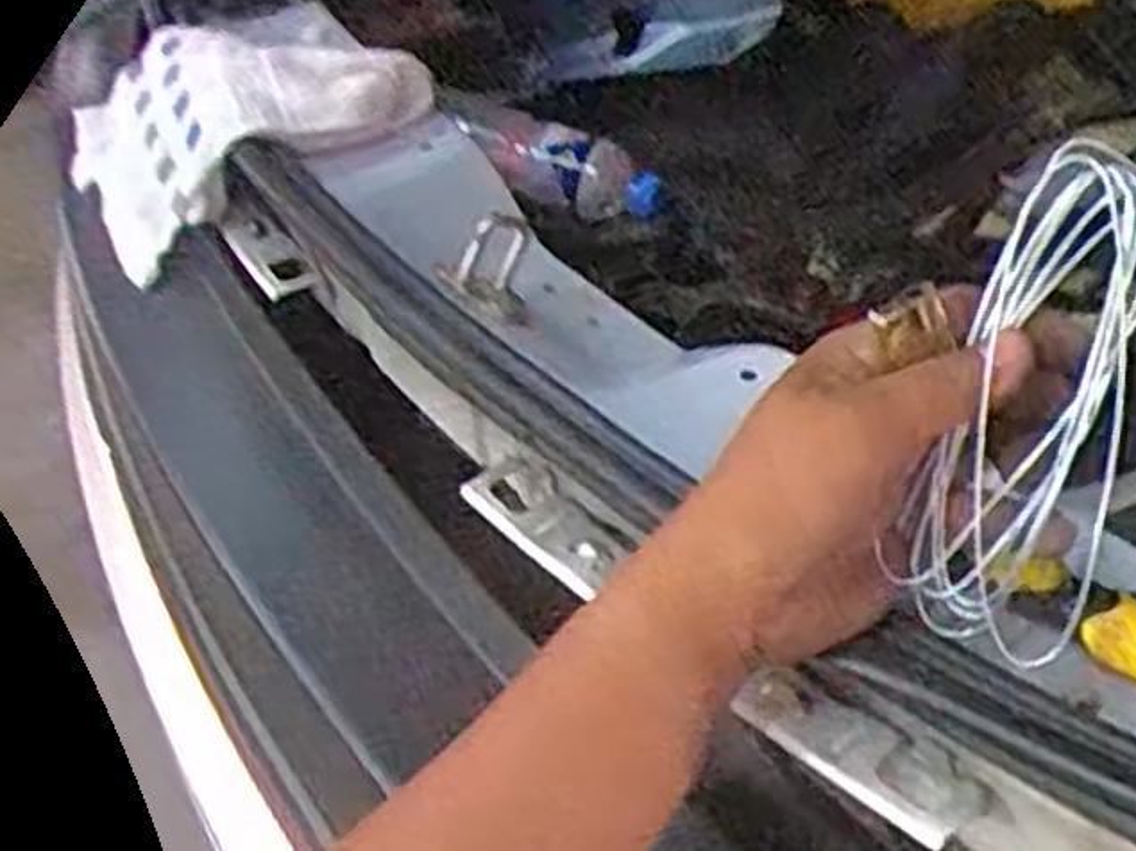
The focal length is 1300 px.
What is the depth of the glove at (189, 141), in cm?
83.6
